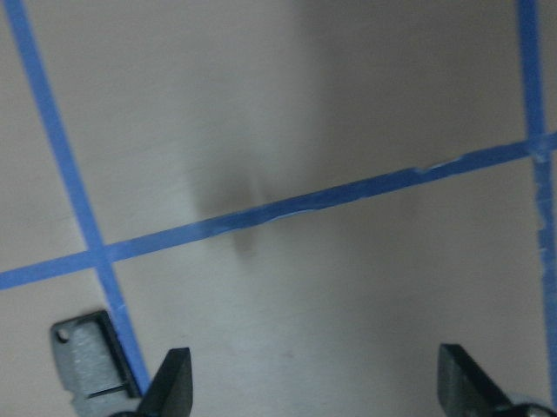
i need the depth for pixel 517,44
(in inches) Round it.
8 in
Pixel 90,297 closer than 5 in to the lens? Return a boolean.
False
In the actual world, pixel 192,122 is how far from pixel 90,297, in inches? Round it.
5 in
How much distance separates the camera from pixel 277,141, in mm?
211 mm
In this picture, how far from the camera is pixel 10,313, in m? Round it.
0.23 m
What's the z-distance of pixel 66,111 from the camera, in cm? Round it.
21 cm
